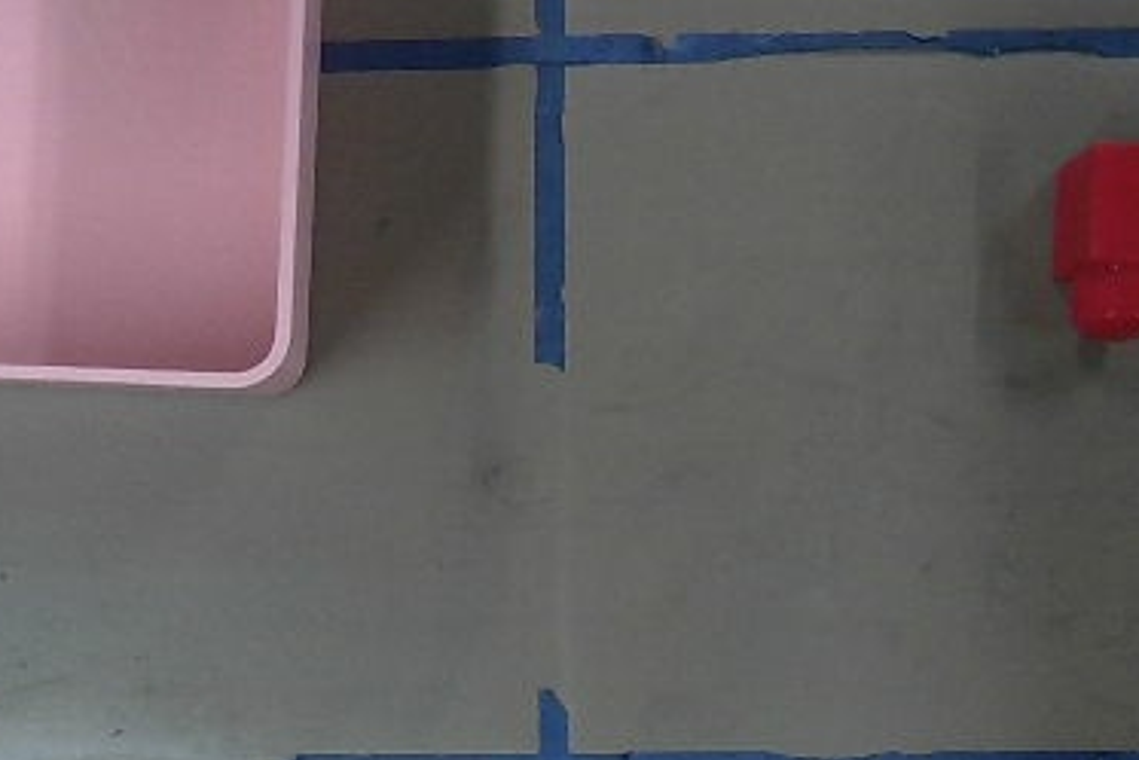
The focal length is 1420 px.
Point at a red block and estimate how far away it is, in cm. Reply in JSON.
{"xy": [1125, 202], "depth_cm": 43.7}
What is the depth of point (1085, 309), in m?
0.450
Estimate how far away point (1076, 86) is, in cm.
46.8
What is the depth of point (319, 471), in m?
0.477
